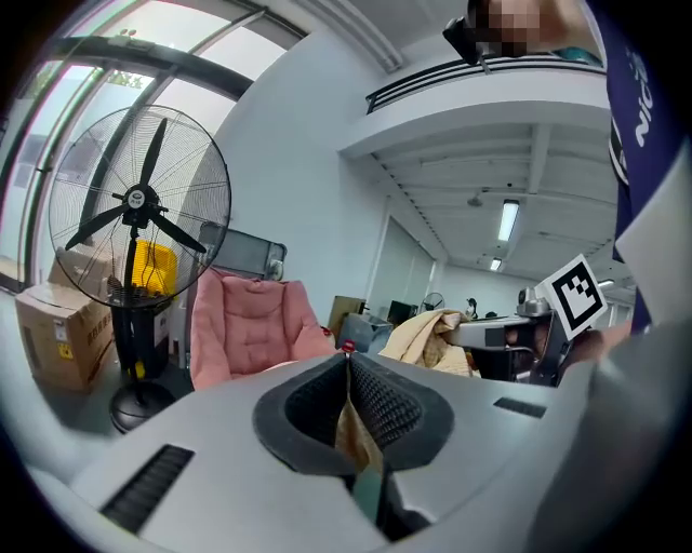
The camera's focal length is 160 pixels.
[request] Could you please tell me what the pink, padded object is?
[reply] A cushioned chair
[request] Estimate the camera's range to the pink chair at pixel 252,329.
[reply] Approximately 0.82m.
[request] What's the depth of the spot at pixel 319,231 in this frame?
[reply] Approximately 1.82m.
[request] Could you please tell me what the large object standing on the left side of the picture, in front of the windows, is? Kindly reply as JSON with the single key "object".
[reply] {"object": "pedestal fan"}
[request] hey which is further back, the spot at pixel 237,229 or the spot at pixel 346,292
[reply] The spot at pixel 346,292.
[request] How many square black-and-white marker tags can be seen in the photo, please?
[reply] Just one
